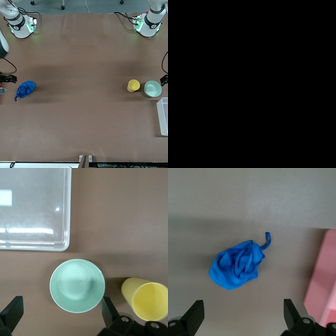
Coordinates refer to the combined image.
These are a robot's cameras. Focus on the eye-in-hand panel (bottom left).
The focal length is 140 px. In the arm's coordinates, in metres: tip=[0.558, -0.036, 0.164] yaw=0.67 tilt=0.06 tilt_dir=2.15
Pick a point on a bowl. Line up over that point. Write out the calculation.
Bowl: pixel (77, 285)
Where the gripper would land: (66, 277)
Error right in the image: about 0.025 m
Error up in the image: about -0.020 m
Image right, in the arm's axes = (cos(yaw), sin(yaw)) = (cos(0.67), sin(0.67)) = (0.784, 0.621)
Image up, in the arm's axes = (-sin(yaw), cos(yaw)) = (-0.621, 0.784)
Move = error right * image right + error up * image up = 0.025 * (0.784, 0.621) + (-0.020) * (-0.621, 0.784) = (0.032, 0.000) m
Goal = tip + move = (0.558, -0.036) + (0.032, 0.000) = (0.590, -0.036) m
Distance to move = sqrt(0.032^2 + 0.000^2) = 0.032 m
Already lined up (within 0.02 m)? 0.032 >= 0.02, so no
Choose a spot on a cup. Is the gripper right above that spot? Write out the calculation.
Cup: pixel (147, 298)
Where the gripper would land: (66, 277)
Error right in the image: about 0.182 m
Error up in the image: about -0.044 m
Image right, in the arm's axes = (cos(yaw), sin(yaw)) = (cos(0.67), sin(0.67)) = (0.784, 0.621)
Image up, in the arm's axes = (-sin(yaw), cos(yaw)) = (-0.621, 0.784)
Move = error right * image right + error up * image up = 0.182 * (0.784, 0.621) + (-0.044) * (-0.621, 0.784) = (0.170, 0.079) m
Goal = tip + move = (0.558, -0.036) + (0.170, 0.079) = (0.728, 0.043) m
Distance to move = sqrt(0.170^2 + 0.079^2) = 0.187 m
Lined up (within 0.02 m)? 0.187 >= 0.02, so no
